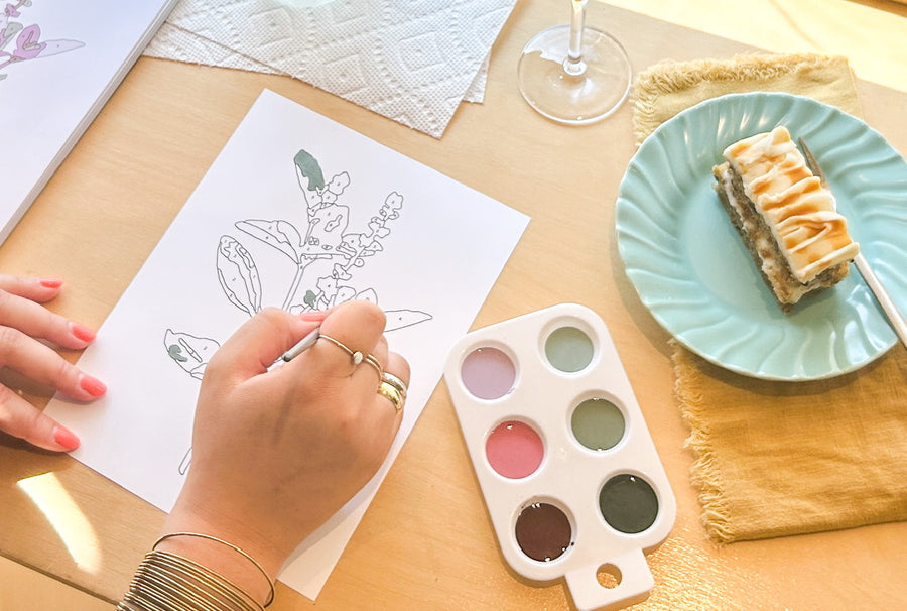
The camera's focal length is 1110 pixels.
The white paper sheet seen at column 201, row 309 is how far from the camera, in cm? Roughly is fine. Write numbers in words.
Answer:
seventy-five centimetres
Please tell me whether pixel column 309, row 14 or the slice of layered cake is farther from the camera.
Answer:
pixel column 309, row 14
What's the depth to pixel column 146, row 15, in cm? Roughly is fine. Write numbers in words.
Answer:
eighty-three centimetres
